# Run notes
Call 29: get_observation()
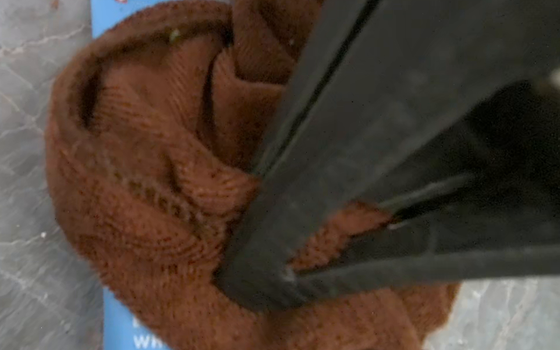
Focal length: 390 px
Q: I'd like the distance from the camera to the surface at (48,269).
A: 9.3 cm
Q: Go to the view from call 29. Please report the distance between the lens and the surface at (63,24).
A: 11.6 cm
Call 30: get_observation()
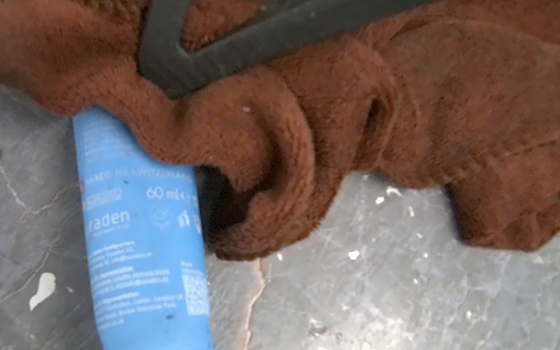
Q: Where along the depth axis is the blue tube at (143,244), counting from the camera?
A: 8.9 cm
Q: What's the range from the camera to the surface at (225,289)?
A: 12.6 cm
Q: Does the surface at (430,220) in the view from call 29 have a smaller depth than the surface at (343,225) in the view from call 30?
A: yes
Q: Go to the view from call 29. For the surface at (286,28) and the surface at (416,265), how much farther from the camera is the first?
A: 3.7 cm
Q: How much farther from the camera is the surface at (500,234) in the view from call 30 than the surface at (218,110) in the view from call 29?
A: 6.3 cm
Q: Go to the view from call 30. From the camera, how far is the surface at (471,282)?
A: 15.9 cm
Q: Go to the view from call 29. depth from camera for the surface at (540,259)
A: 8.2 cm
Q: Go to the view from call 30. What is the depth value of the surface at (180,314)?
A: 8.6 cm
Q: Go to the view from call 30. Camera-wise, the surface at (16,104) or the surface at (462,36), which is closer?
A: the surface at (16,104)
